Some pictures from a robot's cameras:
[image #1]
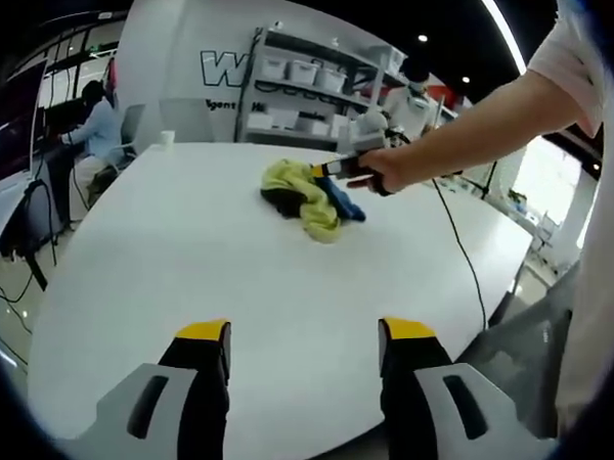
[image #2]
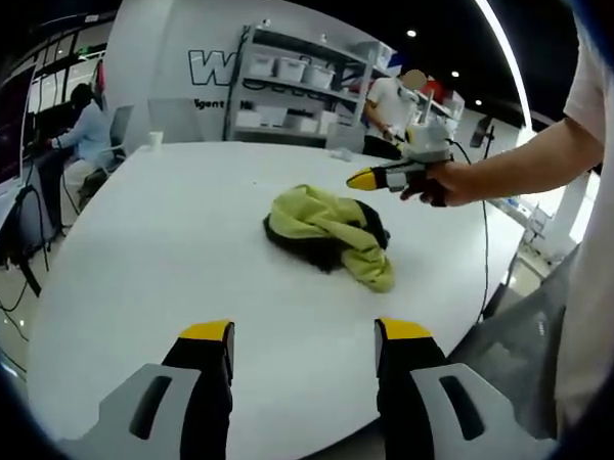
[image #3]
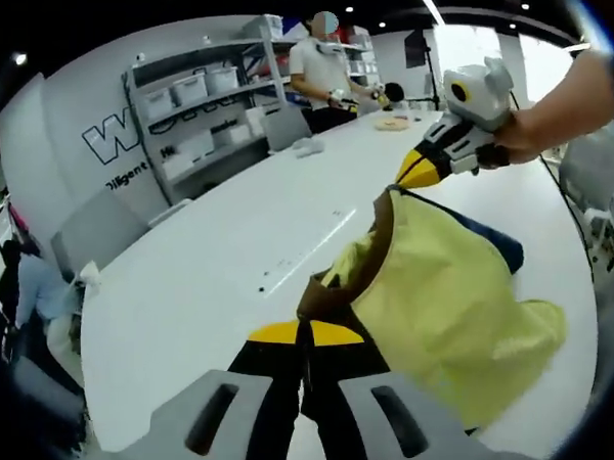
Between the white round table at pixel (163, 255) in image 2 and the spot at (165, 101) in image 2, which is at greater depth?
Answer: The spot at (165, 101) in image 2
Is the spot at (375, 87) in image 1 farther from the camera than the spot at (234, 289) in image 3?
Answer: Yes
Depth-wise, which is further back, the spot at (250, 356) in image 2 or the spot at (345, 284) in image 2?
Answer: The spot at (345, 284) in image 2
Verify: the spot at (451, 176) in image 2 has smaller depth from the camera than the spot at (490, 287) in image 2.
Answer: Yes
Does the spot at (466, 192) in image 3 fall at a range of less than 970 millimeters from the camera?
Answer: Yes
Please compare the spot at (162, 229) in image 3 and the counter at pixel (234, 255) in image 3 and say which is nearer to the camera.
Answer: The counter at pixel (234, 255) in image 3
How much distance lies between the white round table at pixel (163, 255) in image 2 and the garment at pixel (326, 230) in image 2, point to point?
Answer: ~267 millimeters
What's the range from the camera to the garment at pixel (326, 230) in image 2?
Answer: ~335 millimeters
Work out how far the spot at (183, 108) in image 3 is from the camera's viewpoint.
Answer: ~1378 millimeters
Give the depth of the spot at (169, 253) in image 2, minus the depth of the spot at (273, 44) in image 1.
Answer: -1533 millimeters
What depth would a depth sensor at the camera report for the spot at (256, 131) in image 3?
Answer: ~2063 millimeters
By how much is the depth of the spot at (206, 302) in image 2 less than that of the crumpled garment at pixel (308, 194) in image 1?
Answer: 196 millimeters
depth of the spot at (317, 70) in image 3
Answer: ~1131 millimeters
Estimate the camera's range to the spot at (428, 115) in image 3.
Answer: ~1224 millimeters
